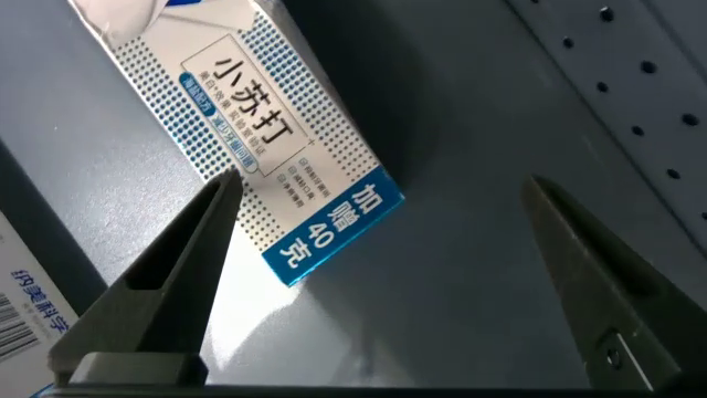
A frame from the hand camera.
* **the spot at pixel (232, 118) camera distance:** 130 mm.
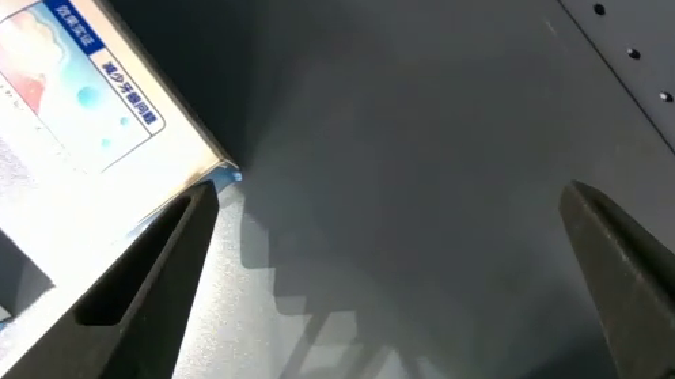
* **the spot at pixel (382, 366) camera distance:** 186 mm.
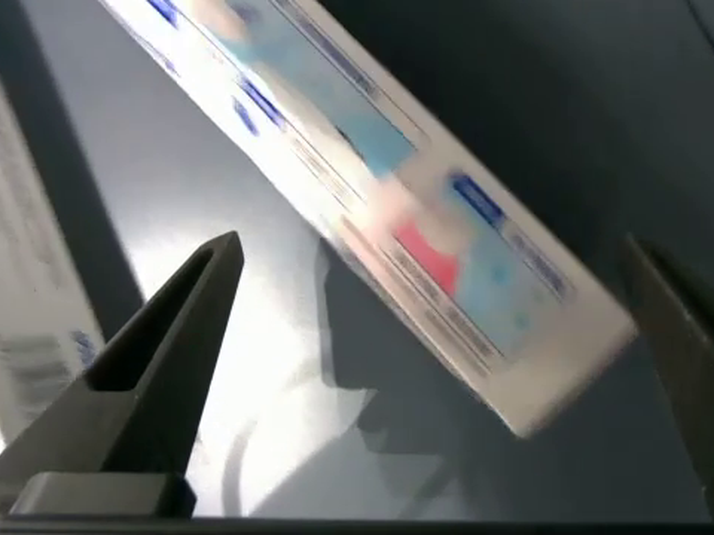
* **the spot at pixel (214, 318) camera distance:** 109 mm.
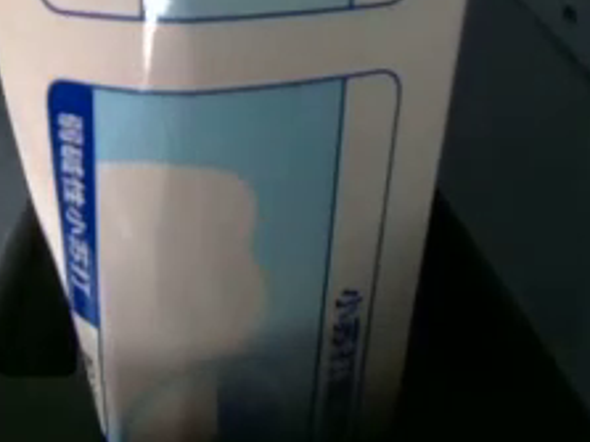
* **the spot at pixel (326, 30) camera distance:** 63 mm.
